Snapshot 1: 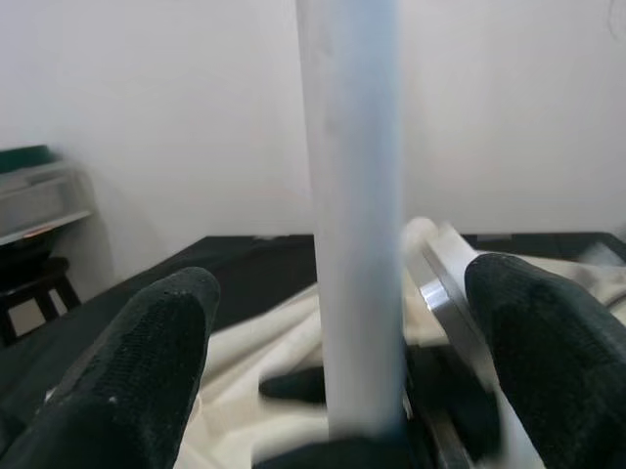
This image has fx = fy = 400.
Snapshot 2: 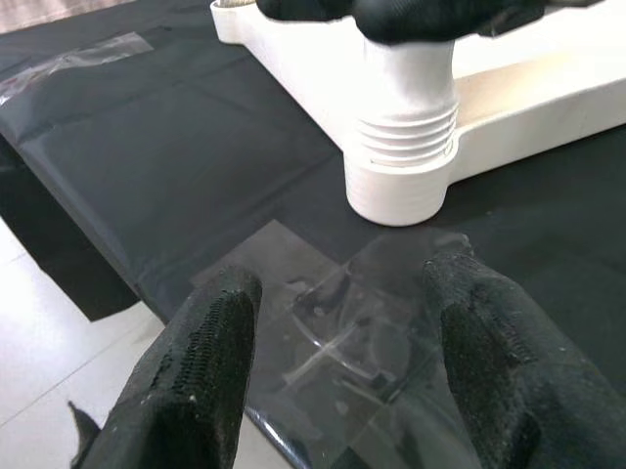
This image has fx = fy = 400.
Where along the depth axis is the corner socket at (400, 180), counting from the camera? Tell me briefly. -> Somewhere near 8.0 in.
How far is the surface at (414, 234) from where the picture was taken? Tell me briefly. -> 8.9 in, roughly.
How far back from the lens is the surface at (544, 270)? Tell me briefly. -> Depth: 7.9 in.
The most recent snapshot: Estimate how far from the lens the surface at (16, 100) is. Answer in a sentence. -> It's roughly 14.9 in from the lens.
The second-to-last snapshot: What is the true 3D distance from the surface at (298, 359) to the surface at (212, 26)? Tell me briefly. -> Somewhere around 27.7 in.
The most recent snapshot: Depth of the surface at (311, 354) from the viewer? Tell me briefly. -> Maybe 7.2 in.
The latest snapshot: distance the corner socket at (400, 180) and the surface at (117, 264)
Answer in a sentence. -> I'd say 6.9 in.
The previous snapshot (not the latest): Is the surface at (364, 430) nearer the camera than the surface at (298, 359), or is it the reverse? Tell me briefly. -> Looks like the surface at (364, 430).
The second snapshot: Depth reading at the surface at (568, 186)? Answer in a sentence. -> It's roughly 9.4 in from the lens.
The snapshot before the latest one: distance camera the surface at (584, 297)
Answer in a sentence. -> The surface at (584, 297) sits about 2.8 in away.
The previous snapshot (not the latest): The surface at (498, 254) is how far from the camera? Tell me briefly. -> 3.8 in from the camera.
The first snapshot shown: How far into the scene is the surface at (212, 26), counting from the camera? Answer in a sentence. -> I'd estimate 31.5 in.
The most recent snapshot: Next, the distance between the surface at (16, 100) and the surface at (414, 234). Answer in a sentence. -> My estimate is 15.5 in.
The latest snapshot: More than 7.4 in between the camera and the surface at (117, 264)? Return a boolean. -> true
